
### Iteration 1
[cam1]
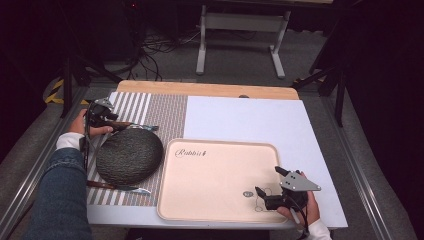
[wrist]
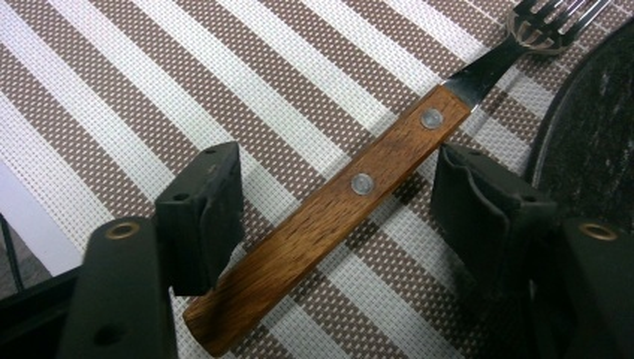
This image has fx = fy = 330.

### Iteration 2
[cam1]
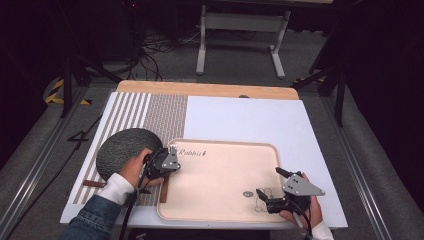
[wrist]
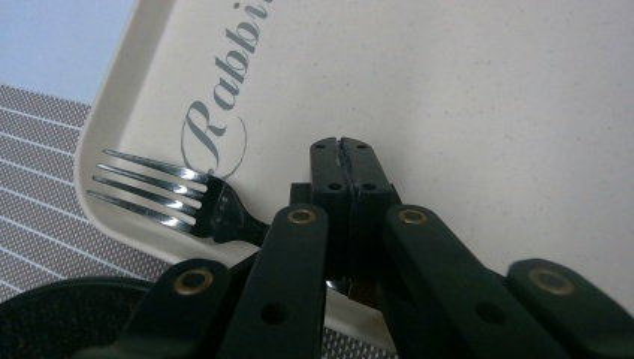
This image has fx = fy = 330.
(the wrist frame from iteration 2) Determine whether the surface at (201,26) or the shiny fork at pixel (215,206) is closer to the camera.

The shiny fork at pixel (215,206)

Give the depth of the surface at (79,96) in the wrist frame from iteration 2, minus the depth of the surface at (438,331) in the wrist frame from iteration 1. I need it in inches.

2.4 inches

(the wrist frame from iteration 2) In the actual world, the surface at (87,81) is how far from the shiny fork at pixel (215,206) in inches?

About 4.0 inches

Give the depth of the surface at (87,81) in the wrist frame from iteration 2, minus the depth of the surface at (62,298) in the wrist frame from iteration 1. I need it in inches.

3.8 inches

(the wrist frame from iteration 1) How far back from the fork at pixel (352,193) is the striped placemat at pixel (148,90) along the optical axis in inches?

About 1.0 inches

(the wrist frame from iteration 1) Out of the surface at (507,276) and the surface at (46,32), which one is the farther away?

The surface at (46,32)

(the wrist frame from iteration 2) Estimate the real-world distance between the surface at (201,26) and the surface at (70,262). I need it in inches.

About 4.6 inches

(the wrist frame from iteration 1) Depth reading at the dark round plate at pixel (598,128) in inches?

About 3.7 inches

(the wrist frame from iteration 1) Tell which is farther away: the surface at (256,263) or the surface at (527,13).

The surface at (527,13)

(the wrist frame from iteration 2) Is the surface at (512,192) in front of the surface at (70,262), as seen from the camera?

Yep

